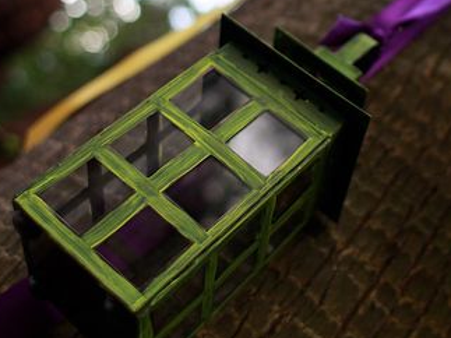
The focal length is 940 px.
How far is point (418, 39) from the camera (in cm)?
47.2
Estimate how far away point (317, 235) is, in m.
0.415
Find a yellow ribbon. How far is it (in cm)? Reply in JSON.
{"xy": [115, 77], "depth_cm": 60.8}
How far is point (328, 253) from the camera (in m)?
0.411
